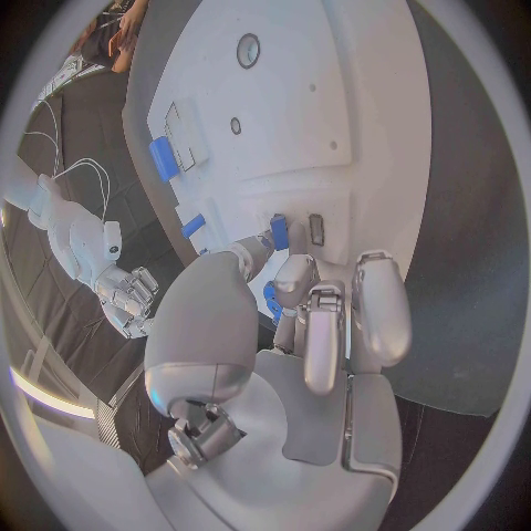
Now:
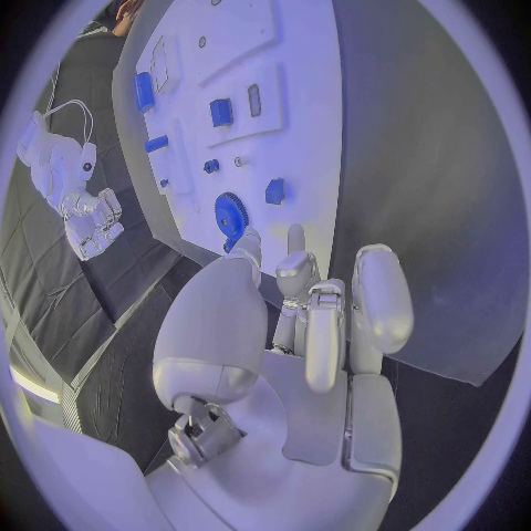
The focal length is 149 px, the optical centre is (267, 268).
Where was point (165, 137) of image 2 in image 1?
[200, 217]
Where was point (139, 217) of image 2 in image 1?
[168, 245]
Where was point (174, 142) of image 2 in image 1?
[211, 222]
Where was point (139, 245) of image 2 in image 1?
[170, 270]
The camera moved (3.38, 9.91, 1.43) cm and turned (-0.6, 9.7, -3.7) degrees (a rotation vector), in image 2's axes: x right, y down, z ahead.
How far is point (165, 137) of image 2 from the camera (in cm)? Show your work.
Match in image 1: (200, 217)
Lens distortion: too large to triangulate
Depth ≈ 17.6 cm
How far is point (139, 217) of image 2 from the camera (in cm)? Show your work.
Match in image 1: (168, 245)
Lens distortion: too large to triangulate
Depth ≈ 87.4 cm
